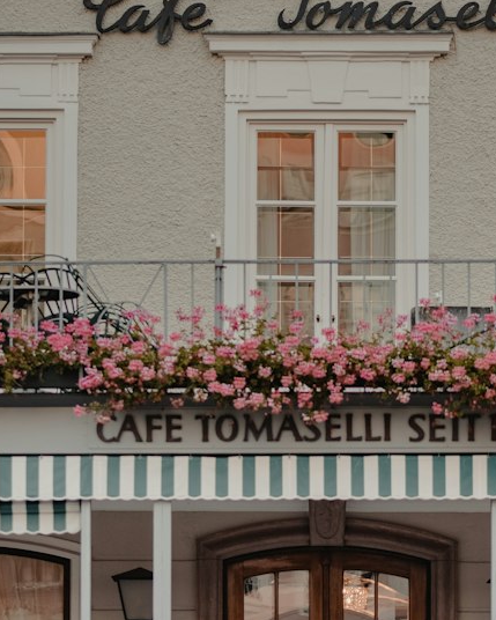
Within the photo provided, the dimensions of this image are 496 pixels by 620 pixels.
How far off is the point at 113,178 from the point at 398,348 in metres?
2.92

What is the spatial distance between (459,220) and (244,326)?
7.34ft

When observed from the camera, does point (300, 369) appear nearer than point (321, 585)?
Yes

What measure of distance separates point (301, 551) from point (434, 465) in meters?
2.17

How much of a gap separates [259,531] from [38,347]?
8.13ft

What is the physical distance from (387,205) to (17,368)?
10.4 feet

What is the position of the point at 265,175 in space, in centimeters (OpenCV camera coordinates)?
(13, -97, 1219)

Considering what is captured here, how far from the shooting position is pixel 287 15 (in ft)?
39.7

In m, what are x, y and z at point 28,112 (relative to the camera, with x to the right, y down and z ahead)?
(-1.56, -1.41, 12.21)

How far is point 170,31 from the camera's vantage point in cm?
1209

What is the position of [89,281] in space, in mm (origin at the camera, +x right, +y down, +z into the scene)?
(-1111, -199, 12015)

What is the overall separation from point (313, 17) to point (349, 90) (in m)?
0.58

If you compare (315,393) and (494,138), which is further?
(494,138)

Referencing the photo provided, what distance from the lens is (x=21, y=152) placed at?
1229 cm

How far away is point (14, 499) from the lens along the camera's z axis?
10331 millimetres

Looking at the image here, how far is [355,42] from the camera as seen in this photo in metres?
12.0

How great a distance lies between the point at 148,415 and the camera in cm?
1041

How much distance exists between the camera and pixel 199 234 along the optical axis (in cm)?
1207

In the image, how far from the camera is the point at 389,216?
39.9 feet

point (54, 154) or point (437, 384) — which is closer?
point (437, 384)

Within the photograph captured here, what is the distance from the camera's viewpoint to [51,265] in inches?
465
